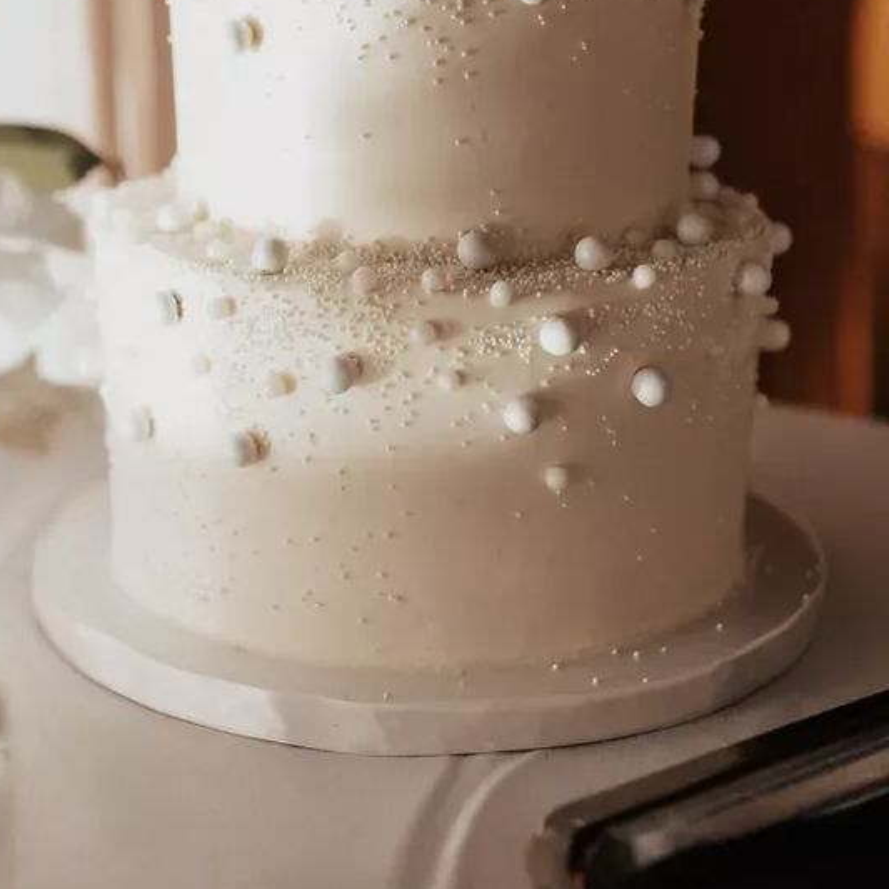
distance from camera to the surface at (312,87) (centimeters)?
83.7 cm
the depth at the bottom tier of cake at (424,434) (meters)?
0.835 m
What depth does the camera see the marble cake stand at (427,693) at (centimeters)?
83.9 cm
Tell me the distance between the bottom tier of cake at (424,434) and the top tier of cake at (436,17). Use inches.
5.1 in
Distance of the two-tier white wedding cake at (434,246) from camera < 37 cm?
No
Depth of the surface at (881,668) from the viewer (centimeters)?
87.6 cm
